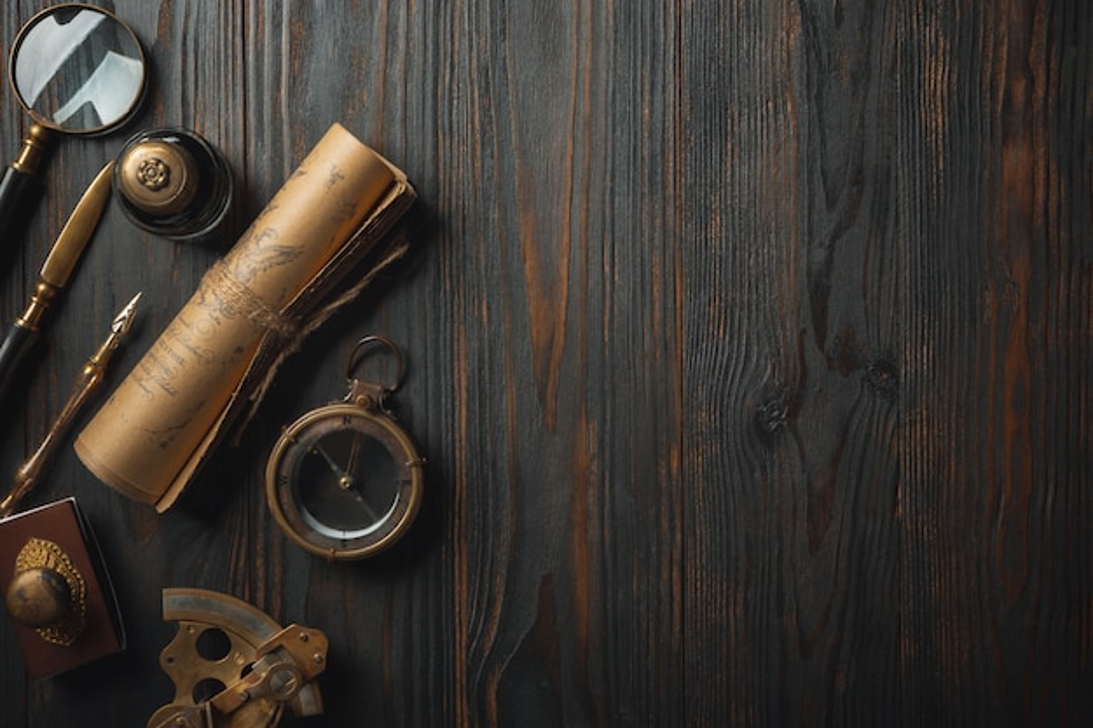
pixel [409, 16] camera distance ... 72.4 centimetres
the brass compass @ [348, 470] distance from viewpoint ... 70.6 centimetres
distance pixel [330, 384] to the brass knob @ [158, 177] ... 12.3 centimetres
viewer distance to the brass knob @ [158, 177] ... 68.6 centimetres
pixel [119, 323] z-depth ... 71.5 centimetres
